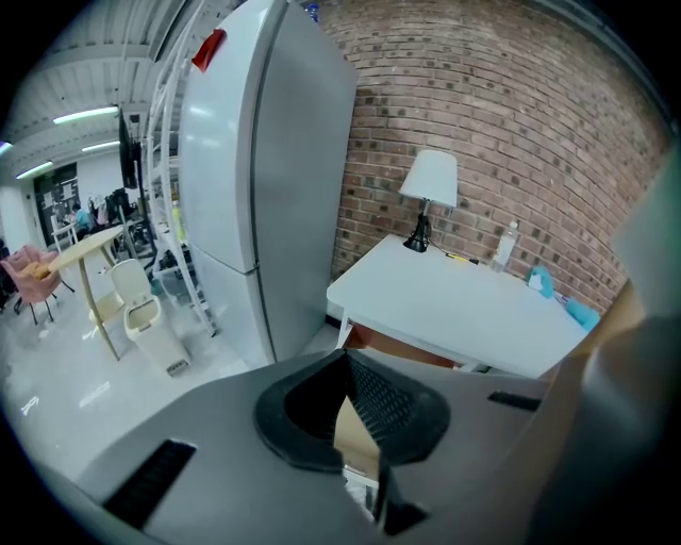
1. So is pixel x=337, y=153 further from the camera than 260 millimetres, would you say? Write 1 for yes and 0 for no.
1
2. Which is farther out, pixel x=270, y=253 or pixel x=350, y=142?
pixel x=350, y=142
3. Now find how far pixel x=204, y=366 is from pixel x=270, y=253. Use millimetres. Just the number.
881
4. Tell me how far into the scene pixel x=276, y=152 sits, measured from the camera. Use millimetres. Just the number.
351
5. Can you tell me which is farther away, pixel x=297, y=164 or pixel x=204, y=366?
pixel x=204, y=366
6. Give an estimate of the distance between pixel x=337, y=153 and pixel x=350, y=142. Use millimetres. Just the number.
177
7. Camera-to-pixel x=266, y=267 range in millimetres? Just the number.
476
